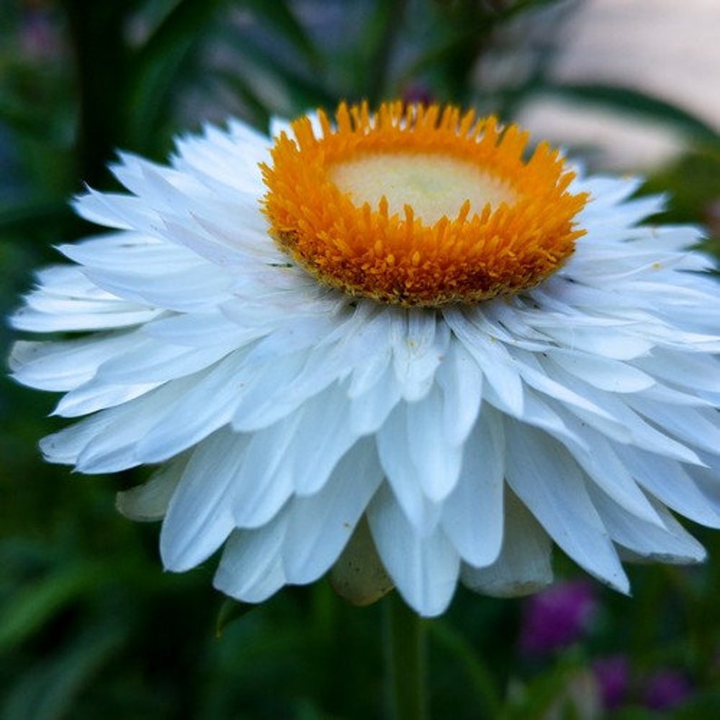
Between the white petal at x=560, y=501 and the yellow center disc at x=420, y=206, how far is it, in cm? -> I'd say 3.0 cm.
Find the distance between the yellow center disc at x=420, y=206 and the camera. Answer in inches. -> Approximately 4.8 in.
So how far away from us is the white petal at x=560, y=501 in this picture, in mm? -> I'd estimate 106 mm.
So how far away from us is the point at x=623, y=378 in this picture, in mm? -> It's 108 mm away.
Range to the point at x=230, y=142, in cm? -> I'd say 13.8 cm.
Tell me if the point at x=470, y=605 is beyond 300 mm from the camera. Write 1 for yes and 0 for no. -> 0
